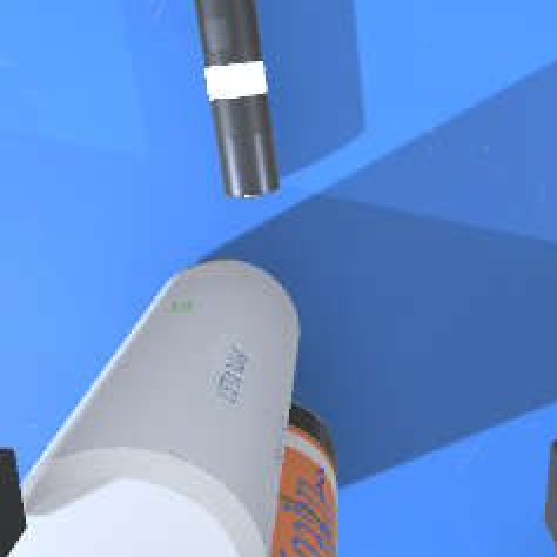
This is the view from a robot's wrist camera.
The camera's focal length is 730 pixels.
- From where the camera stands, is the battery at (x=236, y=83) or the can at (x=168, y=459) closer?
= can
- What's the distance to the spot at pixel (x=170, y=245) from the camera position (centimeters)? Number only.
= 25.9
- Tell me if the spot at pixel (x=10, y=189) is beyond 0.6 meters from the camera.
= Nope.
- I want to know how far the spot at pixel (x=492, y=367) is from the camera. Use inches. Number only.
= 10.4
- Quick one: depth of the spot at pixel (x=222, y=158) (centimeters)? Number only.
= 23.4
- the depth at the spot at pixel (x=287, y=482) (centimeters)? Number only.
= 21.9
